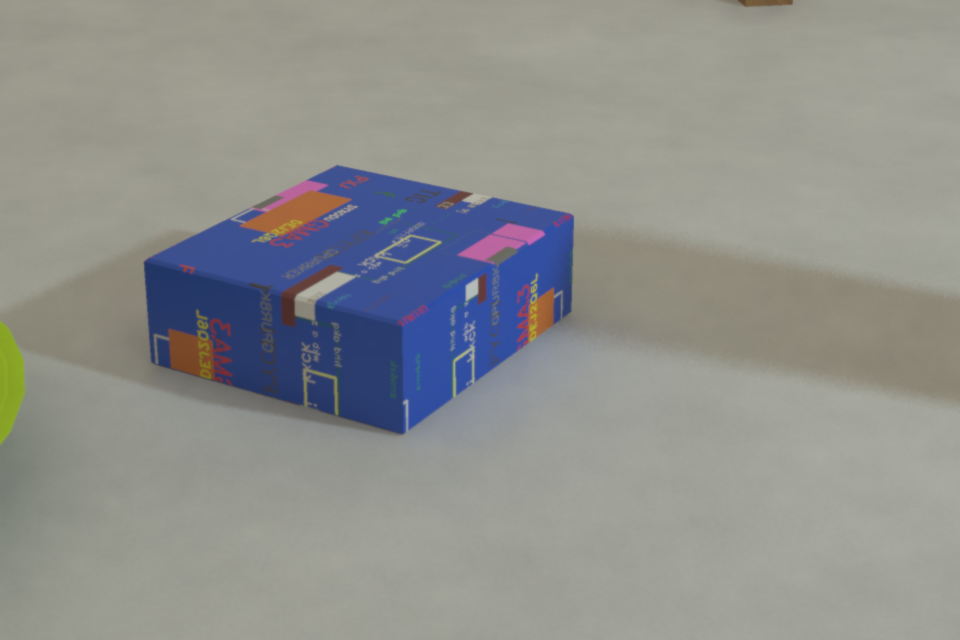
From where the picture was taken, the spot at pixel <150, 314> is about 429 millimeters away.
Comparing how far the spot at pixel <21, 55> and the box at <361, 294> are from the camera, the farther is the spot at pixel <21, 55>.
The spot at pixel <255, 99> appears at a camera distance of 628 millimeters.
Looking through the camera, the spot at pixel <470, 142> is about 587 millimeters away.
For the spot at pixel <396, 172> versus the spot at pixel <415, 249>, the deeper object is the spot at pixel <396, 172>.
